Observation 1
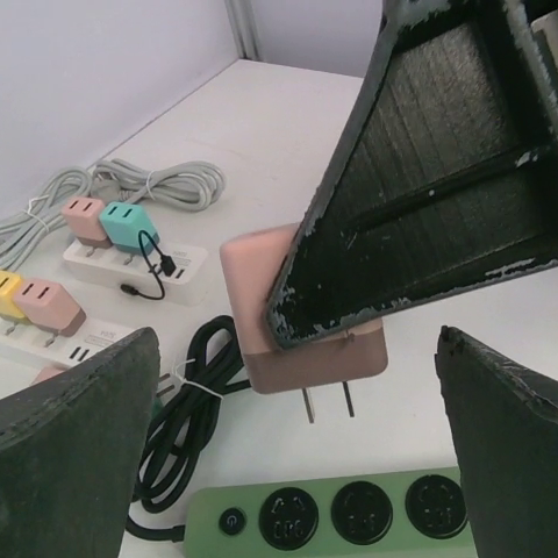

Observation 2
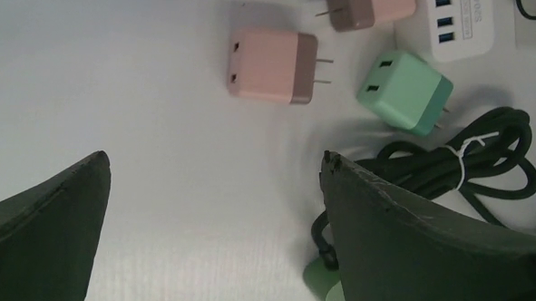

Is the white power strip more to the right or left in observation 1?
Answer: left
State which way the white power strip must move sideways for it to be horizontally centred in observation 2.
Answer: left
